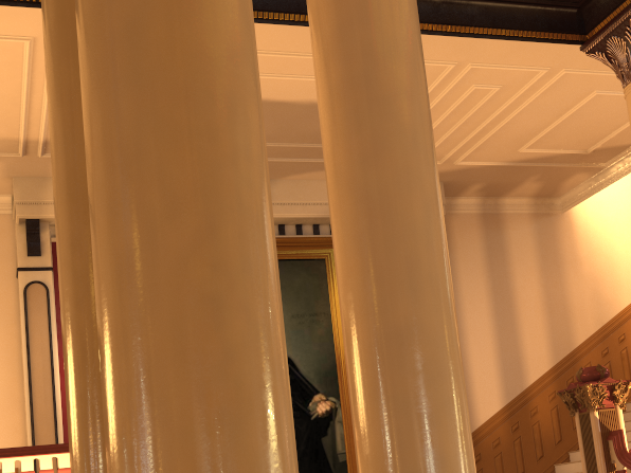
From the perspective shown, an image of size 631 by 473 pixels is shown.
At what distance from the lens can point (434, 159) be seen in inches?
114

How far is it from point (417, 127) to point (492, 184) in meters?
9.81

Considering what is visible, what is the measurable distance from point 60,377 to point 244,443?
9.11 metres

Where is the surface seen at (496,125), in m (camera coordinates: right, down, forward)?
(1.99, -1.21, 10.58)

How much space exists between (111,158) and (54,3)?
117 centimetres

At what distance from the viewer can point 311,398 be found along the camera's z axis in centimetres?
1100

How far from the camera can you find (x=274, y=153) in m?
10.6

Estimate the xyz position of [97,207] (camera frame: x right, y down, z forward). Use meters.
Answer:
(-0.40, -0.05, 1.71)

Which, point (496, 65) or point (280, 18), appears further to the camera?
point (496, 65)

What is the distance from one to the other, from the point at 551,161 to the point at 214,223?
10.7 m

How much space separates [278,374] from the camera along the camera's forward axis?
165 cm

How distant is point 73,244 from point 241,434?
1.11m

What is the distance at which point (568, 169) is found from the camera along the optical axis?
12.2m

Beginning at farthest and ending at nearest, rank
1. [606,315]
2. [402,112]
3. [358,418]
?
1. [606,315]
2. [402,112]
3. [358,418]

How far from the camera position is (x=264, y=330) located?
5.39 feet

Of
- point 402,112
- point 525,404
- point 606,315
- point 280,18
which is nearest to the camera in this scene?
point 402,112

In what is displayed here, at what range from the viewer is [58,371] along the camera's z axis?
400 inches

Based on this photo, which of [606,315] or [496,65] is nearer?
[496,65]

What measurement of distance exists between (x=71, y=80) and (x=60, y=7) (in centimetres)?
22

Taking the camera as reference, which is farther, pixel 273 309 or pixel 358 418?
pixel 358 418

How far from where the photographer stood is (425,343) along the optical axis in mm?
2635

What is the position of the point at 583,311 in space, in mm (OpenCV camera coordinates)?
(3789, 1062, 12963)

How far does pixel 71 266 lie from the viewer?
246cm
